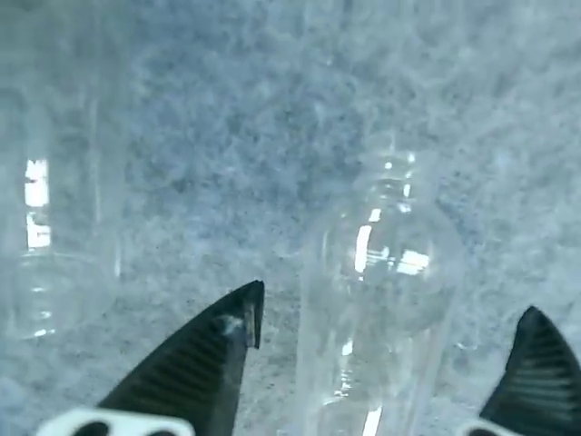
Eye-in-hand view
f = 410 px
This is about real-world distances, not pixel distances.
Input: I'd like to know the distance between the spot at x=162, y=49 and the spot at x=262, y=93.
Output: 2.9 centimeters
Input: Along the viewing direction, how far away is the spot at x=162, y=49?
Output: 11.1 centimeters or so.
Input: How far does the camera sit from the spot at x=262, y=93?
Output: Its depth is about 11.4 centimeters.
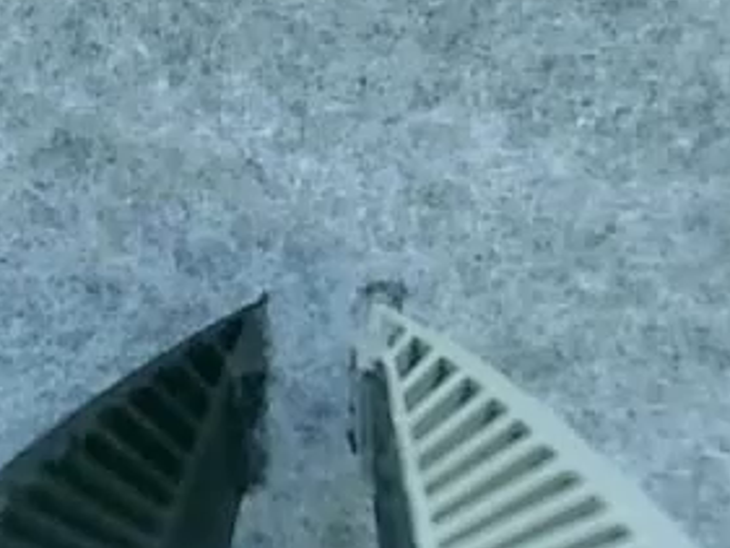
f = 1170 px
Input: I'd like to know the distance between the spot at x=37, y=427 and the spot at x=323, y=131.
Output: 4.8 centimeters
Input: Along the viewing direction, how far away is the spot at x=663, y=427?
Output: 13.3 centimeters or so.
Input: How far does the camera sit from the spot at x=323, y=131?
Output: Its depth is about 13.4 centimeters.
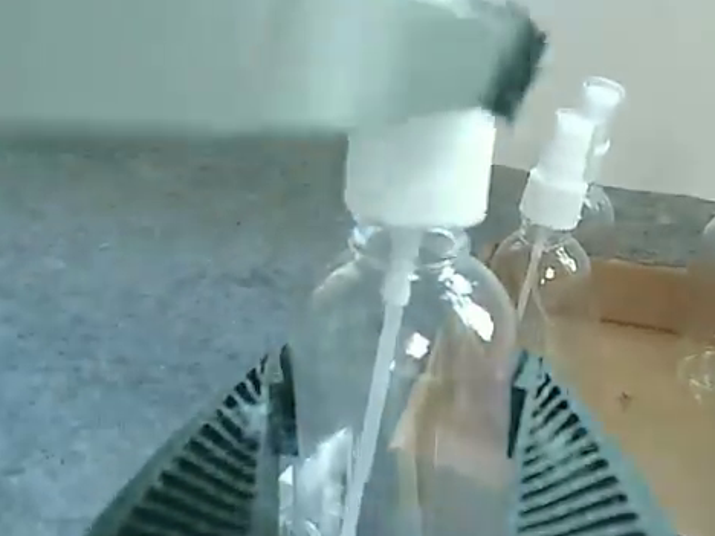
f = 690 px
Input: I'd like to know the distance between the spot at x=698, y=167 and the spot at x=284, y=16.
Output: 45.0 centimeters
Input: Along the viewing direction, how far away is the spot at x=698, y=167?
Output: 44.3 centimeters or so.
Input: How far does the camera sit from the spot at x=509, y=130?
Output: Its depth is about 50.9 centimeters.
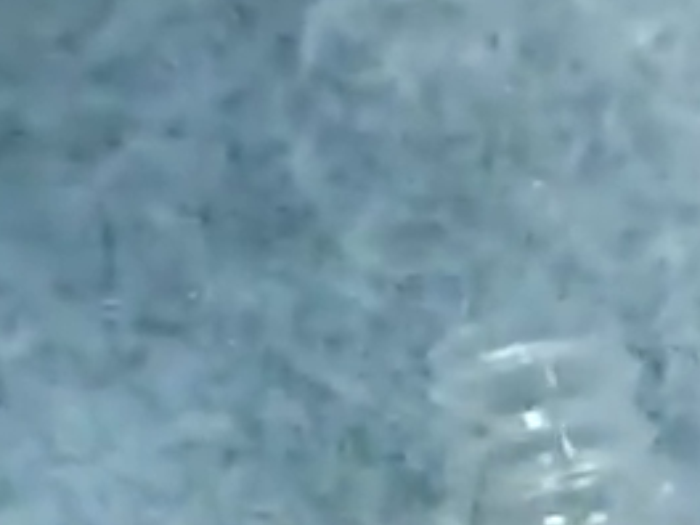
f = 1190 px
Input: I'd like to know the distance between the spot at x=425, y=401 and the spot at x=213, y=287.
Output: 2.7 centimeters
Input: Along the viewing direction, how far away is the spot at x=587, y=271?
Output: 13.5 centimeters or so.
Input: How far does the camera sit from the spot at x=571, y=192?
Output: Its depth is about 13.4 centimeters.
